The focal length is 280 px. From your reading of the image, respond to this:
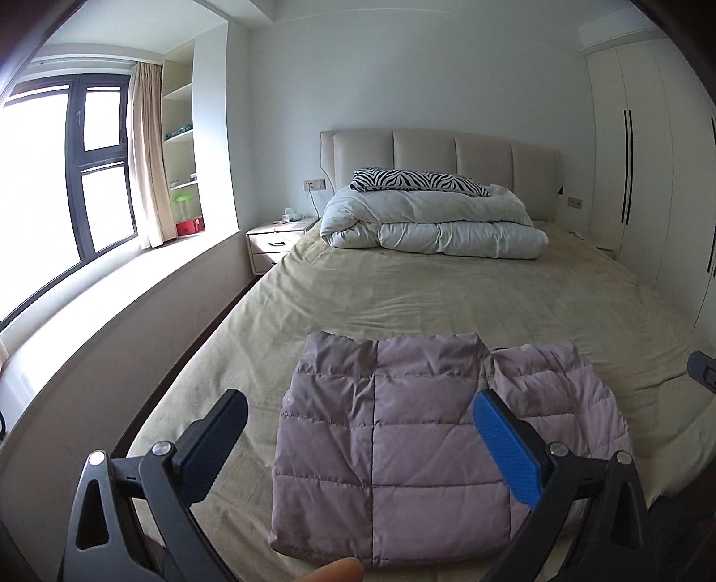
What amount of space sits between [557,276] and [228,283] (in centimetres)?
183.9

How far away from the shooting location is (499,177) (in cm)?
160.2

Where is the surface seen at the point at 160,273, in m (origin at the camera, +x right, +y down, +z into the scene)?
(-1.044, -0.189, 1.160)

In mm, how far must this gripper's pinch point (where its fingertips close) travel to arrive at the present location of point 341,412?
191

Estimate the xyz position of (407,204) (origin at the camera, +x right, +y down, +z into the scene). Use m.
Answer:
(0.191, -0.409, 1.005)

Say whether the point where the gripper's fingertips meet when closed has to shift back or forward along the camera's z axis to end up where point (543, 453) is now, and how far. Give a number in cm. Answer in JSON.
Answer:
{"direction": "back", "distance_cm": 7.1}

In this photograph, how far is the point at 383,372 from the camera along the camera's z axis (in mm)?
356

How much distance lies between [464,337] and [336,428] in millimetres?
216

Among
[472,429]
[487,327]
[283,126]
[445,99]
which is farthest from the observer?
[283,126]

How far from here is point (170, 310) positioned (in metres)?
1.145

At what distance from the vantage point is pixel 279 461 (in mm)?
246

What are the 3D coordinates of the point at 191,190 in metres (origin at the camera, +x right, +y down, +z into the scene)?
(-1.381, -0.986, 1.797)

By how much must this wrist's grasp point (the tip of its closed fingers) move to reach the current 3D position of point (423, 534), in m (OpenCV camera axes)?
(0.059, 0.171, 0.053)

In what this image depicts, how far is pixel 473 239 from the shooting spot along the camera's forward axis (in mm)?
981

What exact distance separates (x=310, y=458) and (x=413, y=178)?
3.468 feet

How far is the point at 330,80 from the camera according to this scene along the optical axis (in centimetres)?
153.4

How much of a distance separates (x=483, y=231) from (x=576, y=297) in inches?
17.74

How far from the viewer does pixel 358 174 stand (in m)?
1.078

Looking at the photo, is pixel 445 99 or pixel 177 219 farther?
pixel 177 219

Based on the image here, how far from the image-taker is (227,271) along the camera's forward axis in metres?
1.677

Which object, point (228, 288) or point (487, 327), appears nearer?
point (487, 327)

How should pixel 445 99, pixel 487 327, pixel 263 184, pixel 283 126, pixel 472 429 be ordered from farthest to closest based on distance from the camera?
pixel 263 184
pixel 283 126
pixel 445 99
pixel 487 327
pixel 472 429

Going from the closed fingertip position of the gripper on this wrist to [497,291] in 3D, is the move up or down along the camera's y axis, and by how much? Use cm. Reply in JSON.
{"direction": "up", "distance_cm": 8.8}

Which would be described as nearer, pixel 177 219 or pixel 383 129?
pixel 383 129

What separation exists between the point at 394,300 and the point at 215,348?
45.7 cm

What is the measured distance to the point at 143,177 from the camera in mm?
1454

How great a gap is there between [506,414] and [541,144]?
2.395 metres
